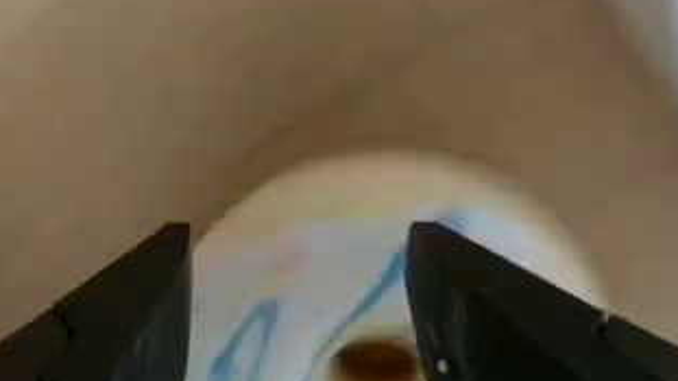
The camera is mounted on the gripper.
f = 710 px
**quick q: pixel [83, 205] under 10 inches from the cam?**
Yep

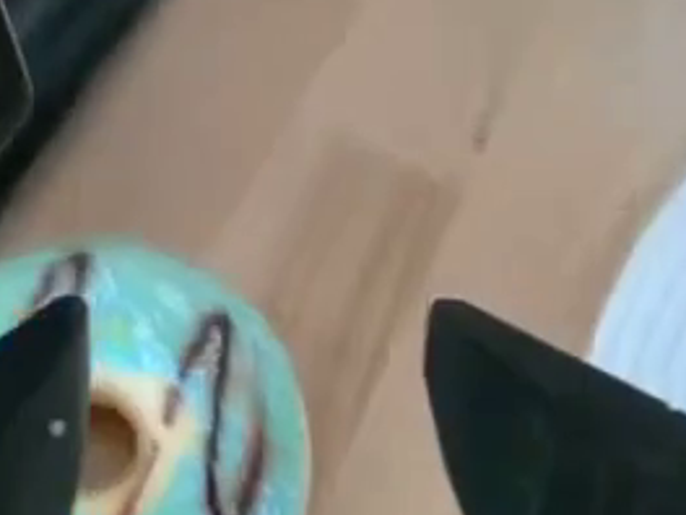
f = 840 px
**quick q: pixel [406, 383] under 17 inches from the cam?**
Yep

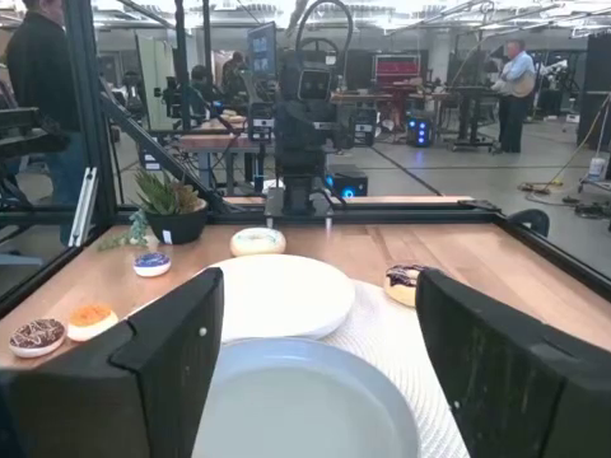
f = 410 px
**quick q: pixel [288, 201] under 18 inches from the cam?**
Nope

